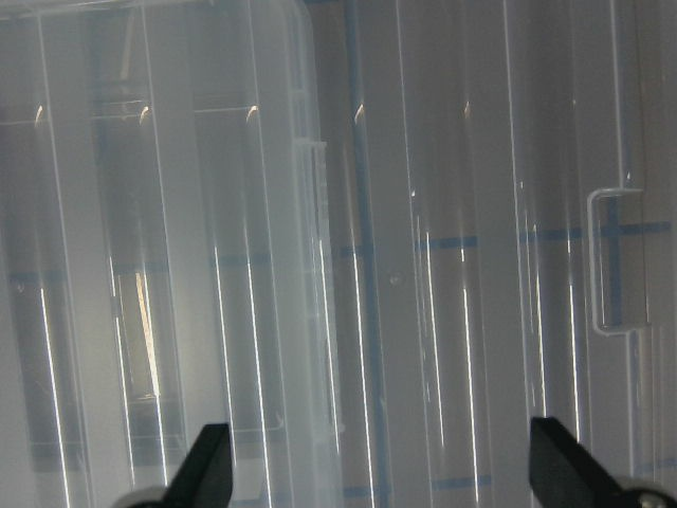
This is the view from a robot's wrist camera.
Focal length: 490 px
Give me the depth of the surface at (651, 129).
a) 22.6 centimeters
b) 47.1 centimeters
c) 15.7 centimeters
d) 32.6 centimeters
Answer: b) 47.1 centimeters
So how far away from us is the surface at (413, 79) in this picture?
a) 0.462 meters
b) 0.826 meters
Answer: a) 0.462 meters
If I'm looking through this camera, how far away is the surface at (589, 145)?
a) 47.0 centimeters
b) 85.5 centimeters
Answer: a) 47.0 centimeters
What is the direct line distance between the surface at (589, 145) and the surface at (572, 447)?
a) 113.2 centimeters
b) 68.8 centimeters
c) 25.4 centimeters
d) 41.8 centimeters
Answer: d) 41.8 centimeters
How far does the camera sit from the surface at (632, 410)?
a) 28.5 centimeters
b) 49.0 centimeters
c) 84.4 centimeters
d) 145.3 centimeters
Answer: b) 49.0 centimeters
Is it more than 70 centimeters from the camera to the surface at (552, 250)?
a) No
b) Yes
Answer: a) No
